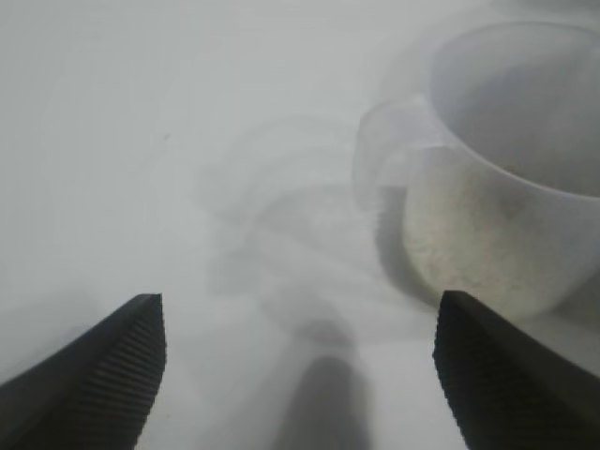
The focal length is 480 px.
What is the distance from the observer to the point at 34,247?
20.4 cm

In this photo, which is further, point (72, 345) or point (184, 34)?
point (184, 34)

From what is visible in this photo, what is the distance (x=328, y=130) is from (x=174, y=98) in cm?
8.3

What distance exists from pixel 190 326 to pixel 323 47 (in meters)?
0.167

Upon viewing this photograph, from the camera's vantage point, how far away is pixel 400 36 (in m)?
0.268

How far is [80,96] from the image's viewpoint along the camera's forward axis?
0.254 m

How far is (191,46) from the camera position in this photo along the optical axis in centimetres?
27.6

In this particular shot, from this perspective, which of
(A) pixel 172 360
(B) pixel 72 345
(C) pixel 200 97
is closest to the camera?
(B) pixel 72 345

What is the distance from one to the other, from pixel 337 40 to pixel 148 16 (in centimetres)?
11.8

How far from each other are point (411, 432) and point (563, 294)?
0.250 ft

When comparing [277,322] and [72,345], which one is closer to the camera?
[72,345]

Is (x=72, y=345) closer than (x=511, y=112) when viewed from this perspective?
Yes

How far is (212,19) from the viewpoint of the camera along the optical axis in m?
0.290

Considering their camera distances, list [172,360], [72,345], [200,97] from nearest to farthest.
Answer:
[72,345] < [172,360] < [200,97]

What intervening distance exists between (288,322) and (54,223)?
110mm

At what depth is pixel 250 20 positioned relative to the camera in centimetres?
28.6

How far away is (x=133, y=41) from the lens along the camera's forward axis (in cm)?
28.1

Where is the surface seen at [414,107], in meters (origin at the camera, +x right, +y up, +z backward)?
(0.053, 0.052, -0.238)

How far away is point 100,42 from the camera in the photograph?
28.0 centimetres

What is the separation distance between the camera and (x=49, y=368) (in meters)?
0.085

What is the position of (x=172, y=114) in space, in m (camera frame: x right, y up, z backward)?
(-0.067, 0.050, -0.246)

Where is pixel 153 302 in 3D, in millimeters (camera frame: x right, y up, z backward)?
(-36, -21, -114)
